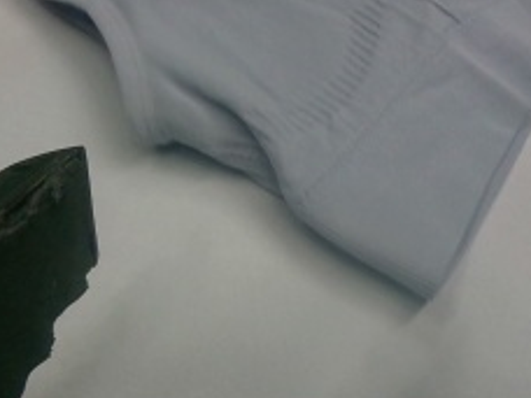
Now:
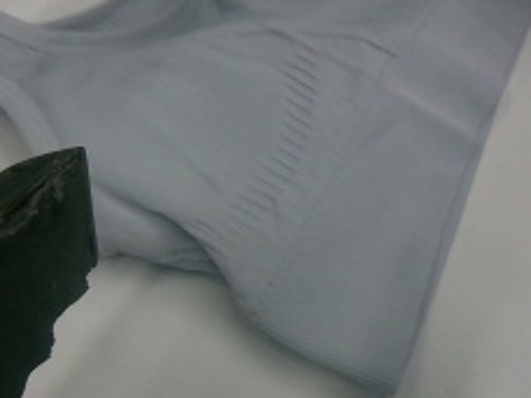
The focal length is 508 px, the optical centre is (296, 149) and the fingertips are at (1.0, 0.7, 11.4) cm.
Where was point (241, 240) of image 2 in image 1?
[294, 139]
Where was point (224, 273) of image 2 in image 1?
[274, 163]
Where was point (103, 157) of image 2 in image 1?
[174, 51]
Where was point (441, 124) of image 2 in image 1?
[497, 91]
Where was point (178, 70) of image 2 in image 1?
[252, 1]
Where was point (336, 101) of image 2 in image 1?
[398, 47]
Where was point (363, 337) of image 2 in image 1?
[405, 244]
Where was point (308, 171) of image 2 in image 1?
[365, 99]
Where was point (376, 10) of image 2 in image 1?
out of view
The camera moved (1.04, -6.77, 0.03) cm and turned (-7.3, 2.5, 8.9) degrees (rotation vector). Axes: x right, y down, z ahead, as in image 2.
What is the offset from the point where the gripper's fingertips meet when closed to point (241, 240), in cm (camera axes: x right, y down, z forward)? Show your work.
Match in image 1: (294, 139)
Lens distortion: small
With the camera's turn undone = (294, 139) rotated by (7.3, -2.5, -8.9) degrees = (265, 76)
Parallax in y = 76 − 240 = -164 px
Pixels from centre = 76 − 149 = -73 px
Depth = (focal length × move down − pixels from centre × move ahead) ÷ parallax = (508 × (-6.77) − (-73) × 0.03) ÷ (-164) = (-3439.16 − (-2.19)) ÷ (-164) = -3436.97 ÷ (-164) = 21.0 cm
Right of the camera = (x − centre x) × depth ÷ focal length = (241 − 296) × 21.0 ÷ 508 = -2.3 cm
Down from the camera = (y − centre y) × depth ÷ focal length = (240 − 149) × 21.0 ÷ 508 = 3.8 cm
Offset = (right, down, depth) − fingertips = (-2.3, 3.8, 21.0) − (1.0, 0.7, 11.4) = (-3.3, 3.1, 9.6) cm
If I closed now, would that point be between the fingertips? no
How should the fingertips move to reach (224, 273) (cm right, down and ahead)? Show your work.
Match in image 1: (274, 163)
Lens distortion: small
With the camera's turn undone = (274, 163) rotated by (7.3, -2.5, -8.9) degrees = (249, 103)
Parallax in y = 103 − 273 = -170 px
Pixels from centre = 103 − 149 = -46 px
Depth = (focal length × move down − pixels from centre × move ahead) ÷ parallax = (508 × (-6.77) − (-46) × 0.03) ÷ (-170) = (-3439.16 − (-1.38)) ÷ (-170) = -3437.78 ÷ (-170) = 20.2 cm
Right of the camera = (x − centre x) × depth ÷ focal length = (224 − 296) × 20.2 ÷ 508 = -2.9 cm
Down from the camera = (y − centre y) × depth ÷ focal length = (273 − 149) × 20.2 ÷ 508 = 4.9 cm
Offset = (right, down, depth) − fingertips = (-2.9, 4.9, 20.2) − (1.0, 0.7, 11.4) = (-3.9, 4.2, 8.8) cm
If I closed now, would that point be between the fingertips? no
